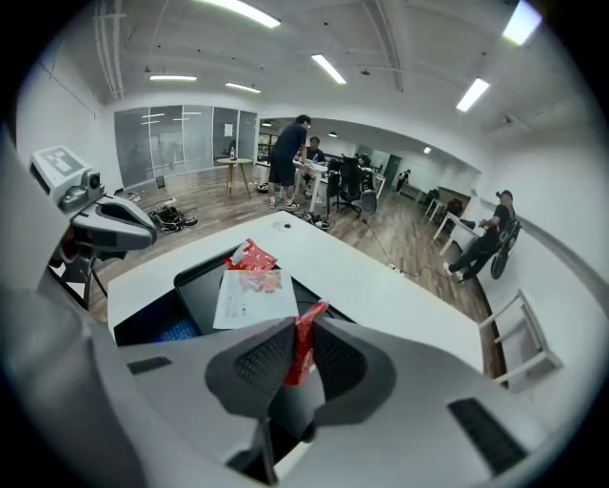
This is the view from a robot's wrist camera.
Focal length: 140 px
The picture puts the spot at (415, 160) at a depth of 3.57 m.
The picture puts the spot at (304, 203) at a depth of 2.79 m.
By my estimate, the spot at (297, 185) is 3.02 m from the camera.
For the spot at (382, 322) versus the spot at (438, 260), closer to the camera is the spot at (382, 322).
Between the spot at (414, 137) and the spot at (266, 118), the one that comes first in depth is the spot at (414, 137).
